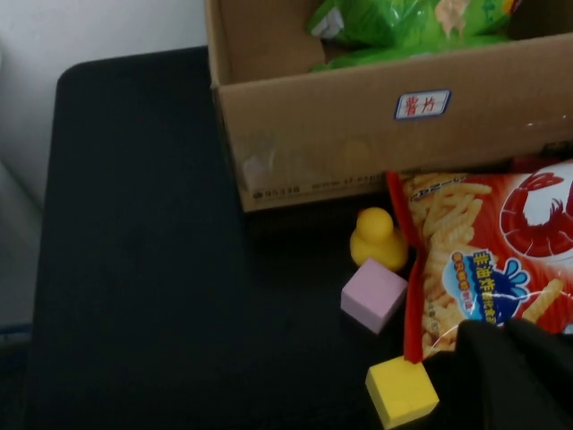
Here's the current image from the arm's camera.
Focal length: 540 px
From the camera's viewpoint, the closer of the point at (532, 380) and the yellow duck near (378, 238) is the point at (532, 380).
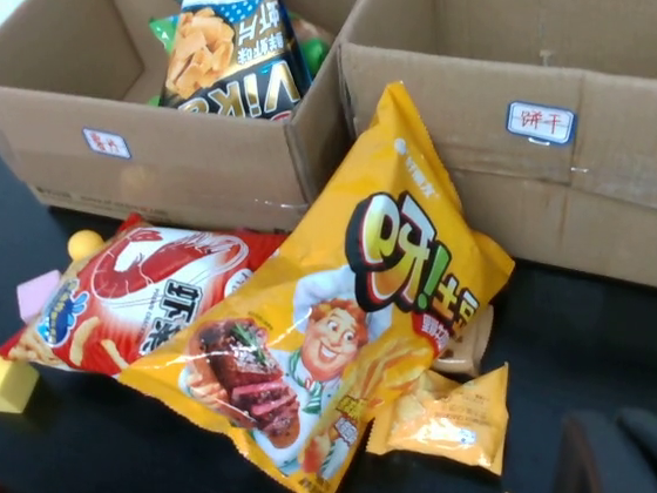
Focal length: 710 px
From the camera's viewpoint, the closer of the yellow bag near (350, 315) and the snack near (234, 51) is the yellow bag.
